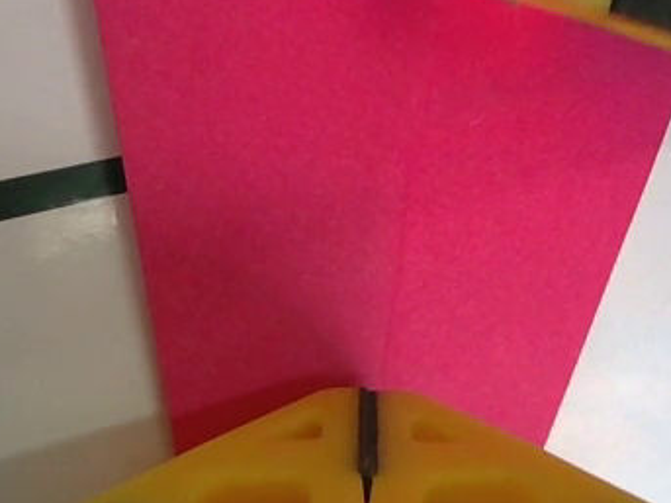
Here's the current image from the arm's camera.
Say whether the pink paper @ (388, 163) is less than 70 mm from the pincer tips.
Yes

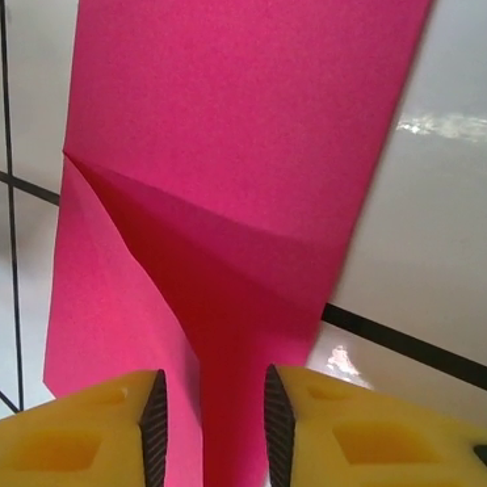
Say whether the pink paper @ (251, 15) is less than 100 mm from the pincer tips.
Yes

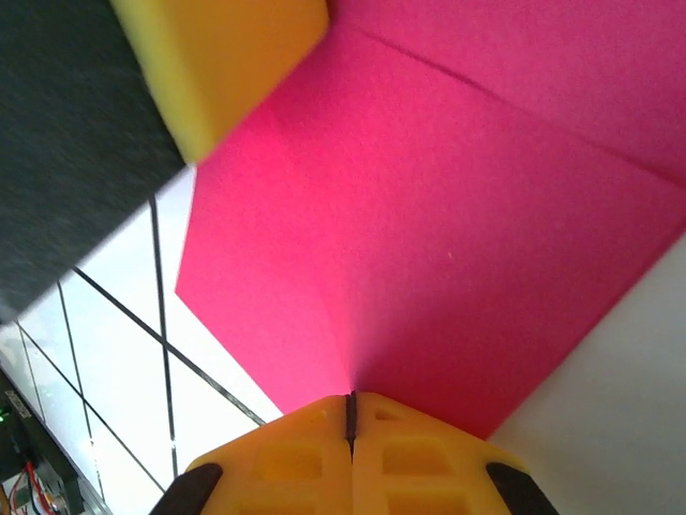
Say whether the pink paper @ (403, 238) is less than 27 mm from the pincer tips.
No

